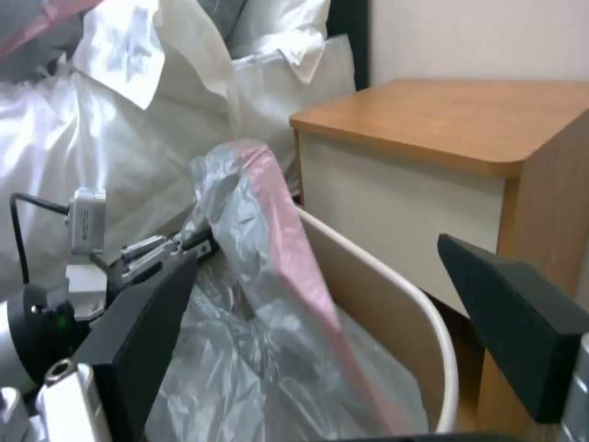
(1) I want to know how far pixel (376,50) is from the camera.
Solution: 759 mm
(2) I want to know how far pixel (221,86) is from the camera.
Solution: 448 mm
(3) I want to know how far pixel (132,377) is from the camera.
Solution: 79 mm
